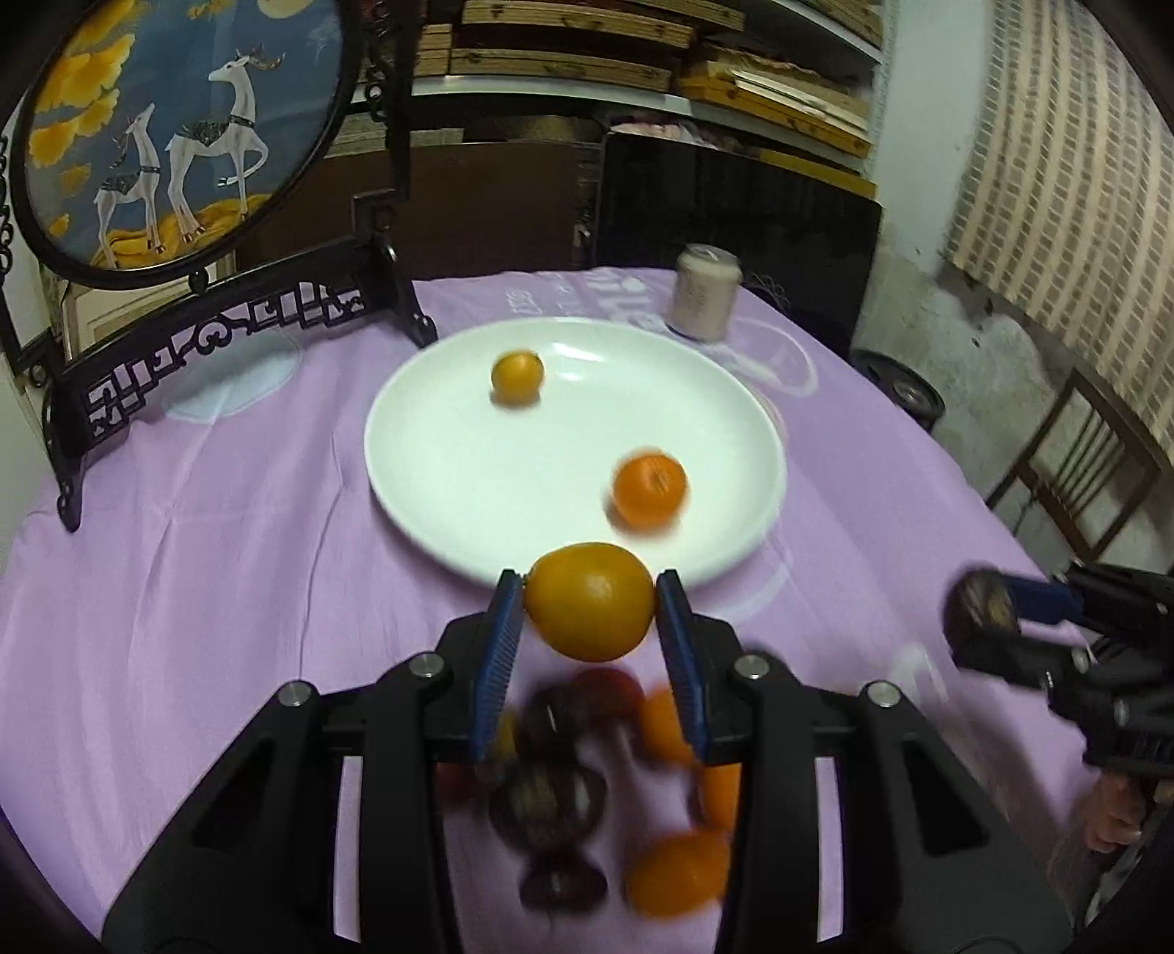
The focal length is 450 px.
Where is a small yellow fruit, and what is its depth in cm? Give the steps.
Pixel: (519, 372)
Endpoints: (517, 351), (517, 406)
Size in the image = 406 - 351 = 55 px
Actual size ~ 3.7 cm
Depth = focal length * actual size / size in the image = 450 * 3.7 / 55 = 30.3 cm
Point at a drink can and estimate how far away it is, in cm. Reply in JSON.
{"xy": [706, 273], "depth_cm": 39.4}
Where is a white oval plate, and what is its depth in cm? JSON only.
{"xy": [491, 488], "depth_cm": 25.6}
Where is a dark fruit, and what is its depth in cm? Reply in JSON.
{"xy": [544, 809], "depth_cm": 11.9}
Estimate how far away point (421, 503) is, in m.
0.229
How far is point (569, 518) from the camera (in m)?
0.246
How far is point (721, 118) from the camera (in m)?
0.910
